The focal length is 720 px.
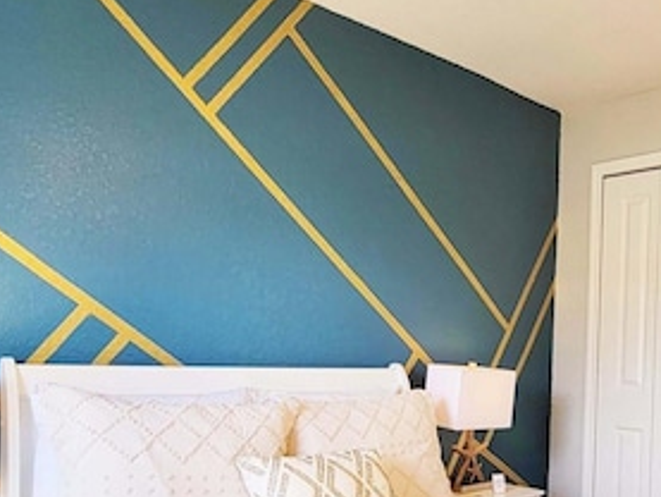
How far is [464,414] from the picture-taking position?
9.13 feet

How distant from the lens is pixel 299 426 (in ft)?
7.21

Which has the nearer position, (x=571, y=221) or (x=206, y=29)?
(x=206, y=29)

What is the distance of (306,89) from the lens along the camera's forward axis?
285 cm

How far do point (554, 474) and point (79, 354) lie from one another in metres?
2.52

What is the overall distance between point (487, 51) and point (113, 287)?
6.14 ft

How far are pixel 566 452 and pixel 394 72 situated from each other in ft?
6.80

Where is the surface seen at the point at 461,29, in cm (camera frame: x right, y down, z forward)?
(54, -86, 300)

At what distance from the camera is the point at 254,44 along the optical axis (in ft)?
8.94

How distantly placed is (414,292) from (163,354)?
1157 millimetres

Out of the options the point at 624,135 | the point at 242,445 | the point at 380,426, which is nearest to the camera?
the point at 242,445

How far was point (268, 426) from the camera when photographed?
2061 millimetres

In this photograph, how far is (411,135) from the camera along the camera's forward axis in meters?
3.17

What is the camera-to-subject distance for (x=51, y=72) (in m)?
2.30

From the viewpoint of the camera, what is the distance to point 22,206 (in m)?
2.20

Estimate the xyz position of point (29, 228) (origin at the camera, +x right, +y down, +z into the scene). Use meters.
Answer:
(-0.84, -0.04, 2.20)

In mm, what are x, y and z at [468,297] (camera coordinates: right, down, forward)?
(658, 236, 3316)

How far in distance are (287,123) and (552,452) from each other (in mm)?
2199

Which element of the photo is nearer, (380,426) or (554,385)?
(380,426)

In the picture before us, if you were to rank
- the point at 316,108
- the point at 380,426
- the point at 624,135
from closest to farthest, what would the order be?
1. the point at 380,426
2. the point at 316,108
3. the point at 624,135

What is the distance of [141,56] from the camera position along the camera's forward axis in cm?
247

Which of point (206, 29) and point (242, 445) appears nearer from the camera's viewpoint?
point (242, 445)

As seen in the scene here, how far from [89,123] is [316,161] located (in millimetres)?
830
